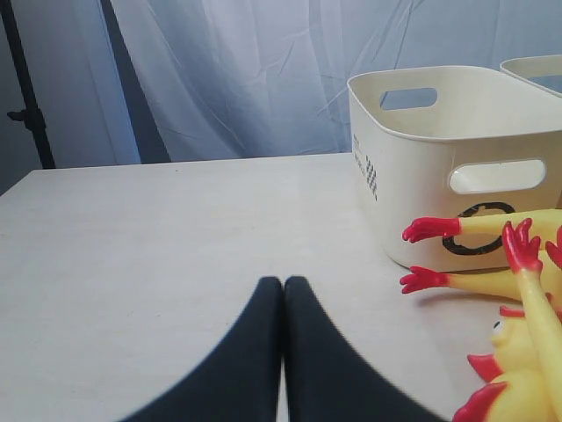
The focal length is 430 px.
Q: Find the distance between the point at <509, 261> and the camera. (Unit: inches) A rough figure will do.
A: 11 in
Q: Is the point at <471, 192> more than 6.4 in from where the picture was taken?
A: yes
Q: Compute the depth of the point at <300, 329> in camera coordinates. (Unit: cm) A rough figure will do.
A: 9 cm
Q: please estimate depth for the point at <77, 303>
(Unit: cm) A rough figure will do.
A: 42 cm
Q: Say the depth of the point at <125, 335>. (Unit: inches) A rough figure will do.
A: 15 in
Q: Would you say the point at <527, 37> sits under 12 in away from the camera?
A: no
